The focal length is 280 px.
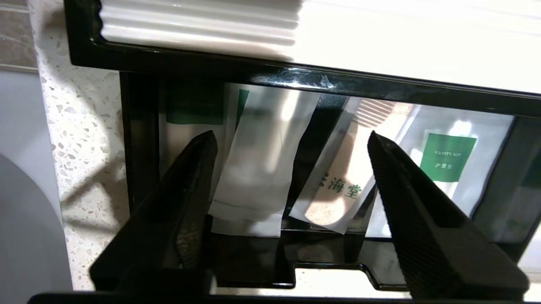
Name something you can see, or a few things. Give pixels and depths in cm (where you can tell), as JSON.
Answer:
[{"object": "green label", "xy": [447, 158], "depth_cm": 15.6}, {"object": "clear-wrapped toothbrush", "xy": [258, 169]}]

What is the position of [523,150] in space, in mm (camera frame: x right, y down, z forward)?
(145, -3, 158)

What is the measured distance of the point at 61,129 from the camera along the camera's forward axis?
0.516 ft

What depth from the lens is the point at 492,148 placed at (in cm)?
15.8

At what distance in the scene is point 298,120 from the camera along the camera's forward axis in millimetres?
145

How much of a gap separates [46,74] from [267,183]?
0.134 meters

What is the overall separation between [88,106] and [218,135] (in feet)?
0.258

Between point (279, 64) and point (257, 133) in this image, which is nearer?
point (279, 64)

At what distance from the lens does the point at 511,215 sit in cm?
15.6

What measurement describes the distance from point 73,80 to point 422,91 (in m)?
0.170

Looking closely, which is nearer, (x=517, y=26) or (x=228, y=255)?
(x=517, y=26)

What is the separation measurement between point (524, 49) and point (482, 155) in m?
0.071

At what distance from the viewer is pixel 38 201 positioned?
31.87 inches

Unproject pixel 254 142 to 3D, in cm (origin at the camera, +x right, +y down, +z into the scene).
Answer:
(-0.9, -0.7, 14.6)

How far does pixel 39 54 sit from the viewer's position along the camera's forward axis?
0.144m

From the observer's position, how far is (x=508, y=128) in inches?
6.10

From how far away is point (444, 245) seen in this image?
7.0 cm

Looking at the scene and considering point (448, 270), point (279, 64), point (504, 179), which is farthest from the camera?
point (504, 179)
